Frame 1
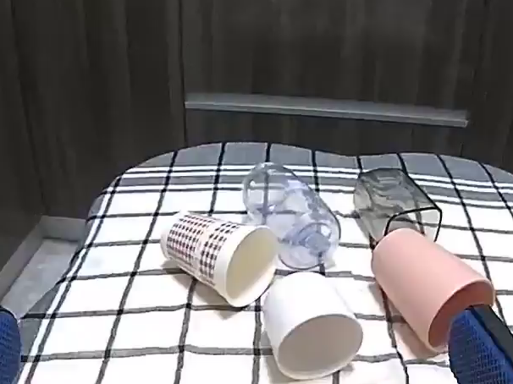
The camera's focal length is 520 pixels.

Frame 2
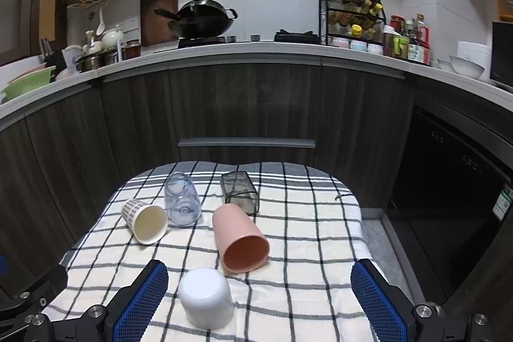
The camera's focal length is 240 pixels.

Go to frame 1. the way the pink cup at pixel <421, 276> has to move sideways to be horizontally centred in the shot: left.
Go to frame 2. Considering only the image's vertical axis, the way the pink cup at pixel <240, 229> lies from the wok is down.
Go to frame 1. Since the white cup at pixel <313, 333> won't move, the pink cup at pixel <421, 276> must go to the left in the image to meet it.
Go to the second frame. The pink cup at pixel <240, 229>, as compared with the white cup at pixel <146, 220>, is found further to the right in the image.
